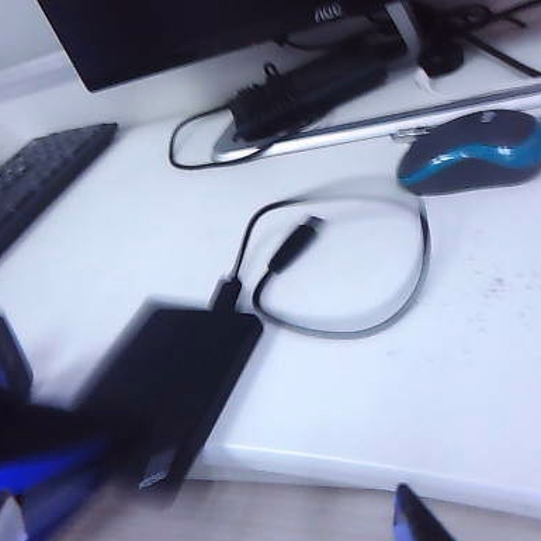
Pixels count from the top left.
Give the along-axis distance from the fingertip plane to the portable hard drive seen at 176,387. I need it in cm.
Around 19.3 centimetres
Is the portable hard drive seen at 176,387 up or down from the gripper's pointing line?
Down
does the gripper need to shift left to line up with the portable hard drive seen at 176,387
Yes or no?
Yes
